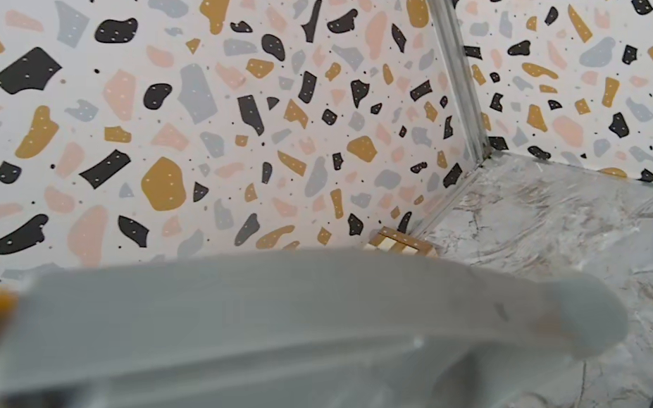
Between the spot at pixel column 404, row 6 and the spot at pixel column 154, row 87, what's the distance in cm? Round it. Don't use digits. forty-three centimetres
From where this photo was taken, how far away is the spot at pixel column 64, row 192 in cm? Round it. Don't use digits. sixty centimetres
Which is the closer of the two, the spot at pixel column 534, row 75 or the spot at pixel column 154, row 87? the spot at pixel column 154, row 87
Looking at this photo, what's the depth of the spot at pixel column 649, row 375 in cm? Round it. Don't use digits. forty-eight centimetres
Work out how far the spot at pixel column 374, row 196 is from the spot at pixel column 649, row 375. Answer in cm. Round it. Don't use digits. forty-nine centimetres
